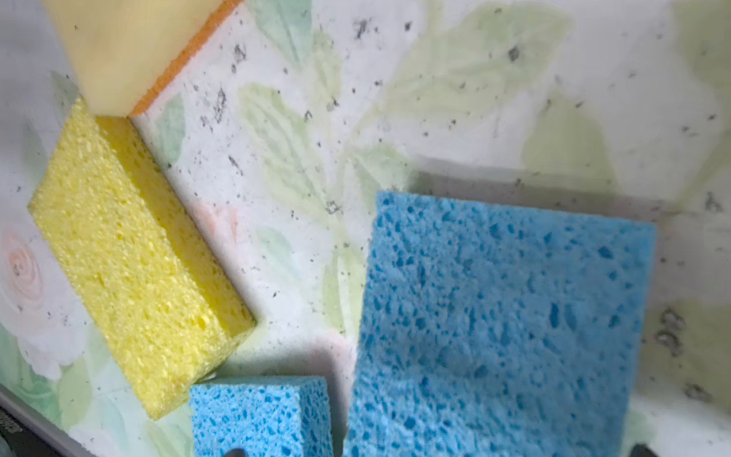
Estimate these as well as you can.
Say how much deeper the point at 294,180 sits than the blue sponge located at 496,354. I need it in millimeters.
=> About 64 mm.
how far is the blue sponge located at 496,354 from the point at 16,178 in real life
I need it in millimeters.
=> About 298 mm.
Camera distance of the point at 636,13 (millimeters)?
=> About 94 mm.
